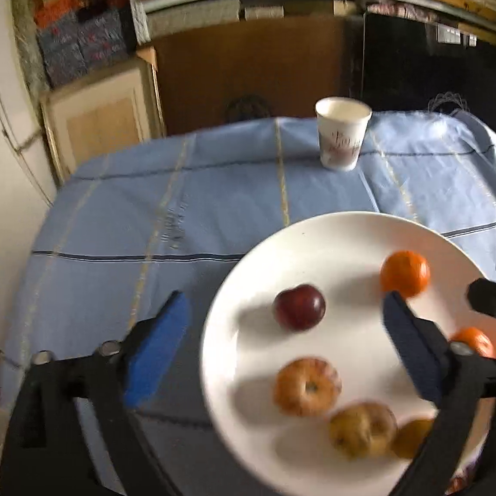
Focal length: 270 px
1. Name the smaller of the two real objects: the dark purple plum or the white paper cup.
The dark purple plum.
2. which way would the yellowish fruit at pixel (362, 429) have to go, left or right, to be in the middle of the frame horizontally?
Left.
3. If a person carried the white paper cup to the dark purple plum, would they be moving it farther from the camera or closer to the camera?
Closer.
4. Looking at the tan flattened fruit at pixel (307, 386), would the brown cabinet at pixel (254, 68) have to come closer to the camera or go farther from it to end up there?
Closer.
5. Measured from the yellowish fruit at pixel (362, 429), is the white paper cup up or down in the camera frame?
Up.
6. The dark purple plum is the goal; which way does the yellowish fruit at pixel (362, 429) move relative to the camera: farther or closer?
Farther.
